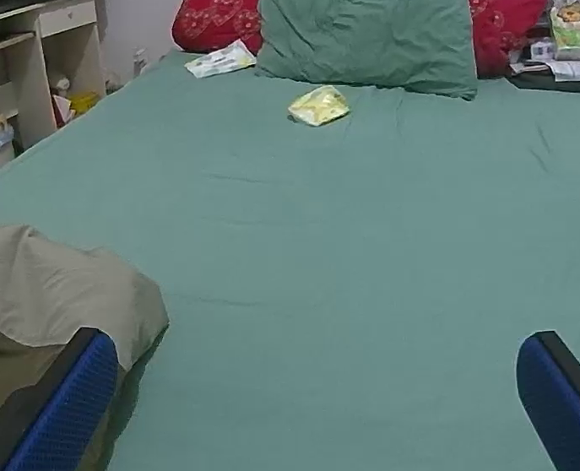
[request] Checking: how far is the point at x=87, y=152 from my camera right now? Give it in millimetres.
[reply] 954 millimetres
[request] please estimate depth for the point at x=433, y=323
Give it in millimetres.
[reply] 508 millimetres
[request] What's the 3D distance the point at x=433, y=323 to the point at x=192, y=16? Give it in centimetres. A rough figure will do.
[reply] 128 centimetres
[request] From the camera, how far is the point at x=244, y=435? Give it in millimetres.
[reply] 411 millimetres
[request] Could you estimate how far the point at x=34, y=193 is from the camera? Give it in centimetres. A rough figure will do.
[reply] 82 centimetres
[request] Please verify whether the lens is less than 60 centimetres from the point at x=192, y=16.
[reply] no
